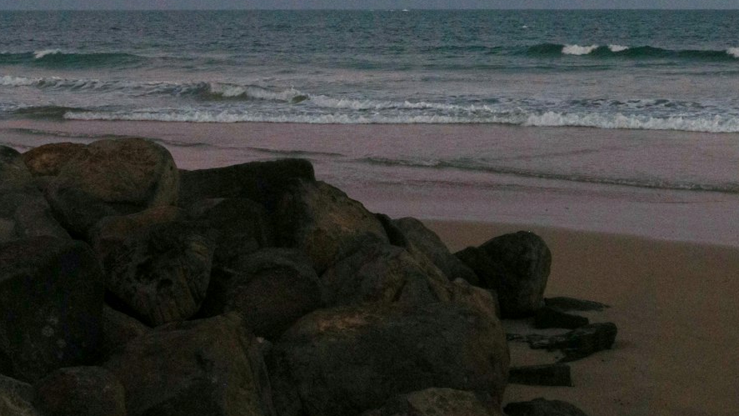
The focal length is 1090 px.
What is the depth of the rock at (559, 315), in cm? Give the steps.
Edge pixels: (539, 308), (589, 325)
Actual size ≈ 34.5 cm
Size in pixels = √((589 − 539)² + (325 − 308)²) = 53 px
Depth = focal length × actual size ÷ size in pixels = 1090 × 34.5 ÷ 53 = 709.5 cm
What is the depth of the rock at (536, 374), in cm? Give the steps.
Edge pixels: (508, 374), (571, 374)
Actual size ≈ 35.3 cm
Size in pixels = 571 − 508 = 63 px
Depth = focal length × actual size ÷ size in pixels = 1090 × 35.3 ÷ 63 = 610.7 cm
